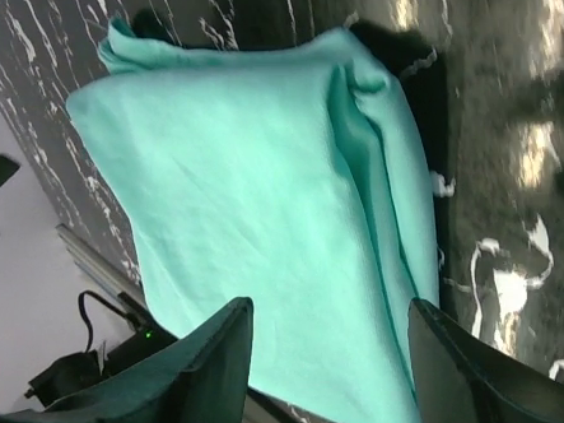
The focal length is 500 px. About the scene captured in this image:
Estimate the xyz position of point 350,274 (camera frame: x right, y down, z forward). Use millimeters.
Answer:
(28, 26, 200)

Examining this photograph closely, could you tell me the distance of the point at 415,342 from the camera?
130 mm

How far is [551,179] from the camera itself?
5.56 inches

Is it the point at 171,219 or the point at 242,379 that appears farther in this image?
the point at 171,219

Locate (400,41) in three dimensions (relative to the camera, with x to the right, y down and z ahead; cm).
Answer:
(3.8, -5.4, 16.0)

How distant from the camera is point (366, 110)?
16.3cm

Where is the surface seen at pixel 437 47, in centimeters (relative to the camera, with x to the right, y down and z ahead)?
(4.7, -5.0, 15.0)

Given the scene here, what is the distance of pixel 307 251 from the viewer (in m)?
0.215

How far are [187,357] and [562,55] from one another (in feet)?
0.382

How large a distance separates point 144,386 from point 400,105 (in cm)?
11.3

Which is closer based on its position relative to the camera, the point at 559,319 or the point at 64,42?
the point at 559,319

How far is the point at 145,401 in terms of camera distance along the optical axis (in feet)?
0.245

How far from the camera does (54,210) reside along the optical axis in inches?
31.86

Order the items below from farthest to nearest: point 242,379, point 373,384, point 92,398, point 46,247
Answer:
1. point 46,247
2. point 373,384
3. point 242,379
4. point 92,398

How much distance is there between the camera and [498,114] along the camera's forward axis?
0.145 m

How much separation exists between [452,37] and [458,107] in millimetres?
21

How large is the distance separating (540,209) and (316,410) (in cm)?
18.2

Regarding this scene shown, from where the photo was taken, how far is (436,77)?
0.511 feet

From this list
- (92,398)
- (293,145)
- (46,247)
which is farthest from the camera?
(46,247)

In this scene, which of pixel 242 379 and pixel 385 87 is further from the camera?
pixel 385 87

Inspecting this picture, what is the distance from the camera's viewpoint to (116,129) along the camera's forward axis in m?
0.300

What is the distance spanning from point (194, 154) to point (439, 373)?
0.176 m

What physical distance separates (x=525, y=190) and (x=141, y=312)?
58.8 cm
